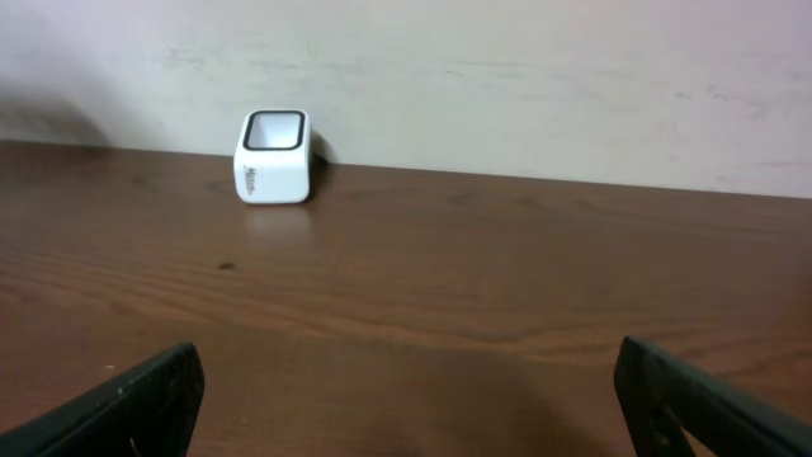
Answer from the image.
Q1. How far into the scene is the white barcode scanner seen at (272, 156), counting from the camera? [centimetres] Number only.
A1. 47.7

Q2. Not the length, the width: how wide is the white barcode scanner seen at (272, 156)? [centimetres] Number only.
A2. 8.8

